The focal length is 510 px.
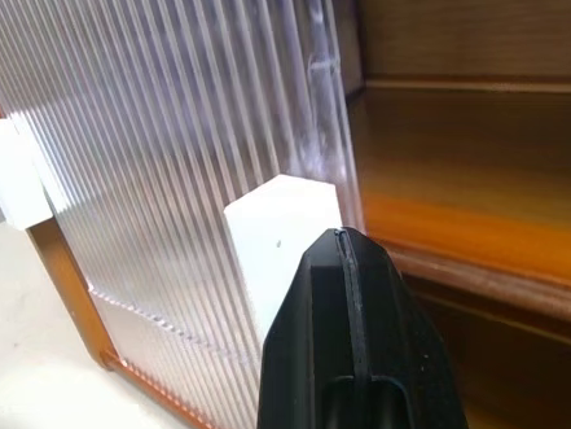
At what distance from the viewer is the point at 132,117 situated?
161 mm

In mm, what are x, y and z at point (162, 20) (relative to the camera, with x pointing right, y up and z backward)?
(-32, 51, -136)

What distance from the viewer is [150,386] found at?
0.968ft

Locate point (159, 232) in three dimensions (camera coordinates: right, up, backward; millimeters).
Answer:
(-45, -7, -183)

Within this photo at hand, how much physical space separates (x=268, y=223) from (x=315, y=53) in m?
0.04

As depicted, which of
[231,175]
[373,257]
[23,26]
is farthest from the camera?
[23,26]

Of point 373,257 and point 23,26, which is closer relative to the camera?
point 373,257

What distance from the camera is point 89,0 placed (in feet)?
0.51

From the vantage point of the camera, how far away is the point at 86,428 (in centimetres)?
29.1

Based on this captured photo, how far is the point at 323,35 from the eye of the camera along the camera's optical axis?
0.10m

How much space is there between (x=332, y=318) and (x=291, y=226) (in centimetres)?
4.0

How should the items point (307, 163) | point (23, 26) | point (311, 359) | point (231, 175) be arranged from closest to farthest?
1. point (311, 359)
2. point (307, 163)
3. point (231, 175)
4. point (23, 26)

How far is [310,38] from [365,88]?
0.27 metres

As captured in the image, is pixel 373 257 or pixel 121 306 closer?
pixel 373 257

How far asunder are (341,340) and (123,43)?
118 millimetres

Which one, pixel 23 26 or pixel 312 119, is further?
pixel 23 26

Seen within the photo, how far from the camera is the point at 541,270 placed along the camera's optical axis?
14.3 centimetres

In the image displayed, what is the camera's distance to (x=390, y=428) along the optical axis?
0.219ft

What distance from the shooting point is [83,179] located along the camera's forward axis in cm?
20.4

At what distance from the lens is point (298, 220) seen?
0.377ft

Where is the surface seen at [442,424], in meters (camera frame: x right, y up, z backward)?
(0.020, -0.027, -0.064)

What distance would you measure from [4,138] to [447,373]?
239mm

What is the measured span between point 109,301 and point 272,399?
228 mm
